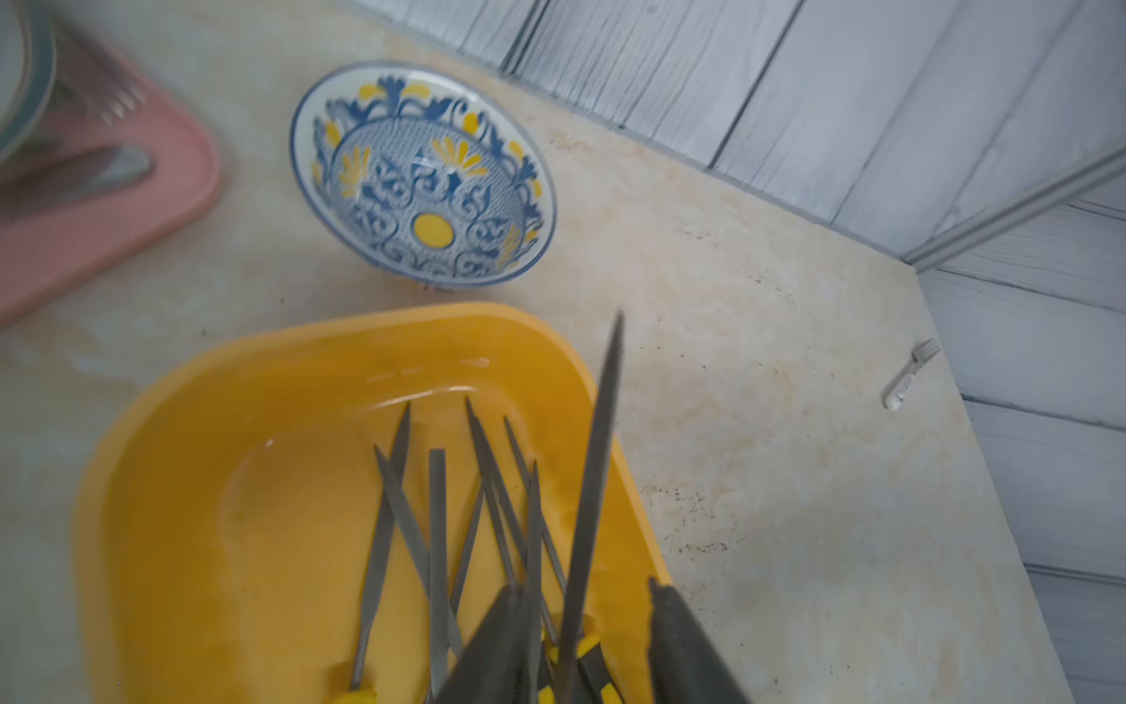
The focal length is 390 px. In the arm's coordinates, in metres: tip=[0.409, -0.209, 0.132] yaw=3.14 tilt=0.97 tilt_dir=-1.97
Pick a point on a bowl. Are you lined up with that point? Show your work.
Bowl: pixel (424, 176)
Spot straight below the gripper: (453, 567)
Gap right in the image ≈ -0.043 m
Gap up in the image ≈ 0.198 m
Image right, in the arm's axes = (cos(yaw), sin(yaw)) = (cos(3.14), sin(3.14)) = (-1.000, 0.002)
Image up, in the arm's axes = (-sin(yaw), cos(yaw)) = (-0.002, -1.000)
Move = gap right × image right + gap up × image up = -0.043 × (-1.000, 0.002) + 0.198 × (-0.002, -1.000) = (0.043, -0.198) m
Goal = tip + move = (0.409, -0.209) + (0.043, -0.198) = (0.452, -0.407) m
Distance to move = √(0.043² + (-0.198)²) = 0.203 m
Lined up (within 0.02 m)? 0.203 ≥ 0.02, so no
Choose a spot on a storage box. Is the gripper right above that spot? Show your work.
Storage box: pixel (305, 365)
Spot straight below the gripper: (453, 567)
Gap right in the image ≈ -0.074 m
Gap up in the image ≈ 0.068 m
Image right, in the arm's axes = (cos(yaw), sin(yaw)) = (cos(3.14), sin(3.14)) = (-1.000, 0.002)
Image up, in the arm's axes = (-sin(yaw), cos(yaw)) = (-0.002, -1.000)
Move = gap right × image right + gap up × image up = -0.074 × (-1.000, 0.002) + 0.068 × (-0.002, -1.000) = (0.074, -0.068) m
Goal = tip + move = (0.409, -0.209) + (0.074, -0.068) = (0.483, -0.277) m
Distance to move = √(0.074² + (-0.068)²) = 0.100 m
Lined up (within 0.02 m)? 0.100 ≥ 0.02, so no
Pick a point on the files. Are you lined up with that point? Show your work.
Files: pixel (390, 518)
Spot straight below the gripper: (453, 567)
Gap right in the image ≈ -0.032 m
Gap up in the image ≈ 0.020 m
Image right, in the arm's axes = (cos(yaw), sin(yaw)) = (cos(3.14), sin(3.14)) = (-1.000, 0.002)
Image up, in the arm's axes = (-sin(yaw), cos(yaw)) = (-0.002, -1.000)
Move = gap right × image right + gap up × image up = -0.032 × (-1.000, 0.002) + 0.020 × (-0.002, -1.000) = (0.032, -0.020) m
Goal = tip + move = (0.409, -0.209) + (0.032, -0.020) = (0.441, -0.229) m
Distance to move = √(0.032² + (-0.020)²) = 0.038 m
Lined up (within 0.02 m)? 0.038 ≥ 0.02, so no
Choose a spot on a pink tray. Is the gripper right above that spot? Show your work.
Pink tray: pixel (110, 201)
Spot straight below the gripper: (453, 567)
Gap right in the image ≈ -0.162 m
Gap up in the image ≈ 0.138 m
Image right, in the arm's axes = (cos(yaw), sin(yaw)) = (cos(3.14), sin(3.14)) = (-1.000, 0.002)
Image up, in the arm's axes = (-sin(yaw), cos(yaw)) = (-0.002, -1.000)
Move = gap right × image right + gap up × image up = -0.162 × (-1.000, 0.002) + 0.138 × (-0.002, -1.000) = (0.162, -0.138) m
Goal = tip + move = (0.409, -0.209) + (0.162, -0.138) = (0.571, -0.347) m
Distance to move = √(0.162² + (-0.138)²) = 0.213 m
Lined up (within 0.02 m)? 0.213 ≥ 0.02, so no
